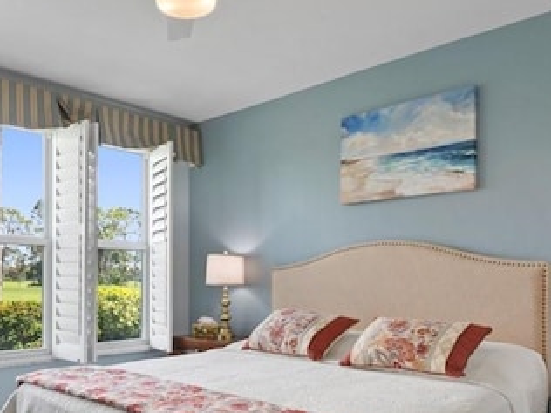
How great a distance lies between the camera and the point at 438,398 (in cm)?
214

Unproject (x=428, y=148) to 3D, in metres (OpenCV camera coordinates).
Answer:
(0.93, -0.34, 3.47)

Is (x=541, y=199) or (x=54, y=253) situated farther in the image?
(x=54, y=253)

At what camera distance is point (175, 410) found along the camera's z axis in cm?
187

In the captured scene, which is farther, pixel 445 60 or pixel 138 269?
pixel 138 269

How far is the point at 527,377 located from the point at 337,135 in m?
2.05

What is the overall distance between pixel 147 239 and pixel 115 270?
0.39 metres

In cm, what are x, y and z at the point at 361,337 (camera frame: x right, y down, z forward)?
(47, 72, 293)

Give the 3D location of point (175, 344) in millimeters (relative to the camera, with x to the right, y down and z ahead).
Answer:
(-831, 1139, 4307)

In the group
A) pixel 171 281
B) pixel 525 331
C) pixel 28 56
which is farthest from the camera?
pixel 171 281

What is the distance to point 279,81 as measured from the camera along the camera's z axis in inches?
159

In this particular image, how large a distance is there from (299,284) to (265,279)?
18.3 inches

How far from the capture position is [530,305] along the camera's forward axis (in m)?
2.92

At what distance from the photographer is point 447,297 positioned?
10.5ft

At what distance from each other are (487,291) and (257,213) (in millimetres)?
1954

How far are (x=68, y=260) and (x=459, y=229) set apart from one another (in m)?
2.65

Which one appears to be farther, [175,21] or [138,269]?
[138,269]

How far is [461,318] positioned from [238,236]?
204cm

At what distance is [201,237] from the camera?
4.88 meters

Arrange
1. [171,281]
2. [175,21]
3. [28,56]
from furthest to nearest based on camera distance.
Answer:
[171,281] > [28,56] > [175,21]

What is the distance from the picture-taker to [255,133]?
14.9 ft

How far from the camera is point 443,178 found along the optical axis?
3376mm

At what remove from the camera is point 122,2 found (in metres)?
2.85
